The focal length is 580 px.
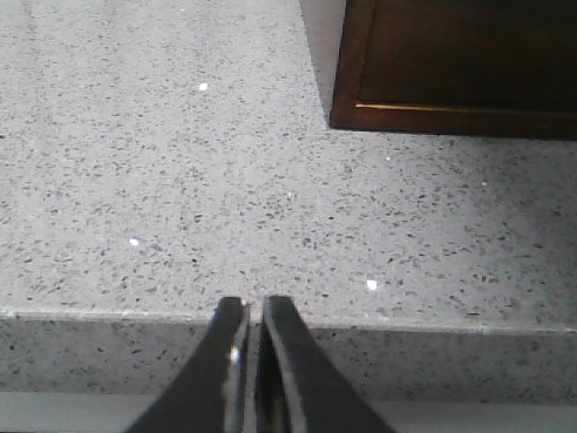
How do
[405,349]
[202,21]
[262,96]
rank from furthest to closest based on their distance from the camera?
[202,21]
[262,96]
[405,349]

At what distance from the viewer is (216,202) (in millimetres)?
231

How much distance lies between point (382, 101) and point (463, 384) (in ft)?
0.438

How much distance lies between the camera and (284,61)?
346 mm

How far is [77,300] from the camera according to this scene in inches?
7.31

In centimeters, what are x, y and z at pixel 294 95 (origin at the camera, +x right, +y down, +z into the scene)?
(0.4, -6.5, 31.0)

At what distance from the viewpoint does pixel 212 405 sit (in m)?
0.076

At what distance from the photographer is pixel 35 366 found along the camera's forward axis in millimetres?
189

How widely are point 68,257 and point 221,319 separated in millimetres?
120

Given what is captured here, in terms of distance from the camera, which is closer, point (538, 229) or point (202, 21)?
point (538, 229)

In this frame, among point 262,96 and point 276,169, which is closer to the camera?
point 276,169

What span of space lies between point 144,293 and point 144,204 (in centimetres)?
4.7

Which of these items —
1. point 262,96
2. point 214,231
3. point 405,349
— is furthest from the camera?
point 262,96

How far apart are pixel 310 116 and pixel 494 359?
0.147 meters

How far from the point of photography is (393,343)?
0.190 meters

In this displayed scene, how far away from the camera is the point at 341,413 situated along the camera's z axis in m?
0.076

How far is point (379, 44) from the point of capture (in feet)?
0.842

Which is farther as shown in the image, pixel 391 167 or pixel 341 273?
pixel 391 167

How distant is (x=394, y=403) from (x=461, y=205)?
0.085 meters

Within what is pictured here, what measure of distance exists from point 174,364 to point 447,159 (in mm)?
154

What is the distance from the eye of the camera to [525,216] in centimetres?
24.0

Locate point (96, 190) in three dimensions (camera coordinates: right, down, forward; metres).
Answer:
(-0.077, -0.010, 0.230)

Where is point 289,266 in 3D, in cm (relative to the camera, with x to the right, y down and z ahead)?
(0.0, 1.8, 20.6)
